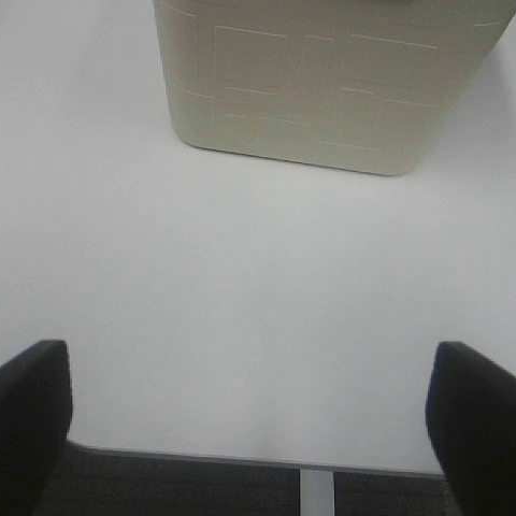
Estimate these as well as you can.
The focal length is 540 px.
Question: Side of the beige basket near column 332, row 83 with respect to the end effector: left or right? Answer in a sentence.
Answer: With the gripper as reference, the beige basket near column 332, row 83 sits to the right.

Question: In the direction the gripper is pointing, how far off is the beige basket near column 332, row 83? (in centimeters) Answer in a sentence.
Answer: The along-axis distance from the fingertips to the beige basket near column 332, row 83 works out to 28.4 cm.

